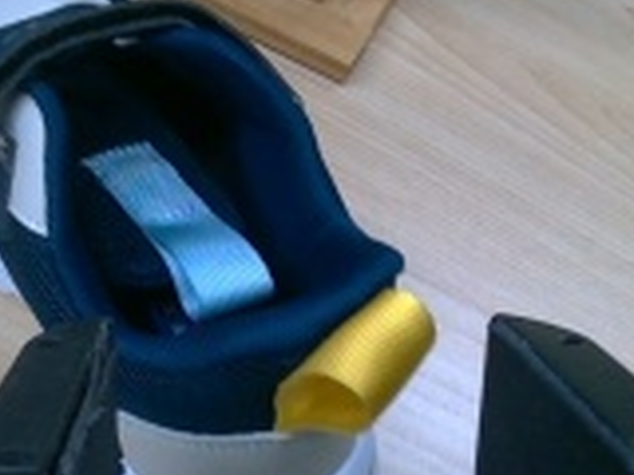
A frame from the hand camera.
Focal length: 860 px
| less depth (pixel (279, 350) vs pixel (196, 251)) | pixel (279, 350) |
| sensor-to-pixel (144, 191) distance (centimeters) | 21.1 |
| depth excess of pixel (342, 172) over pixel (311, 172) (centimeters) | 10.1 |
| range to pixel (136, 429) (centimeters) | 17.8 |
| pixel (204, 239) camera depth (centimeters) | 20.4 |
